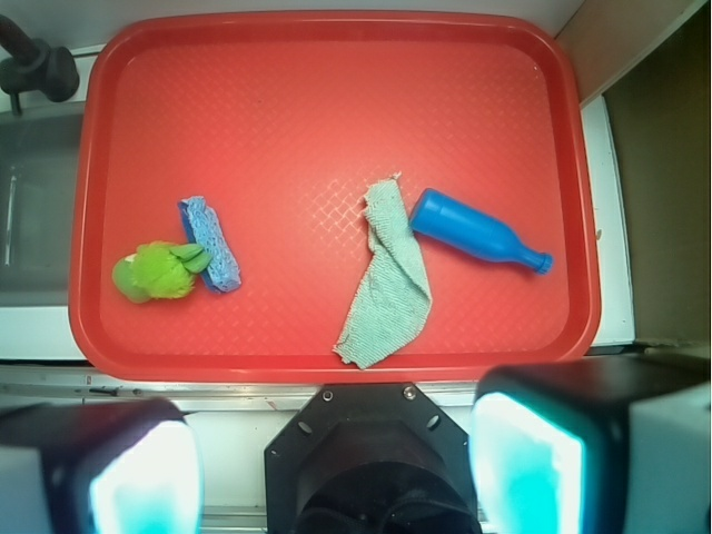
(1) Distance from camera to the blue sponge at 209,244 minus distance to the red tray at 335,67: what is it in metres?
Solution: About -0.041m
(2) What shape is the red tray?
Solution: Rectangle with rounded corners
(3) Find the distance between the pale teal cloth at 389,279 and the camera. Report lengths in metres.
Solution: About 0.277m
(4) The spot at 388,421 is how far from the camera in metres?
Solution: About 0.260m
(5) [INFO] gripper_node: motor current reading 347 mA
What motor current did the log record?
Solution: 347 mA
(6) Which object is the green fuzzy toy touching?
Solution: The blue sponge
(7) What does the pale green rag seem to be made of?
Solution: Woven fabric
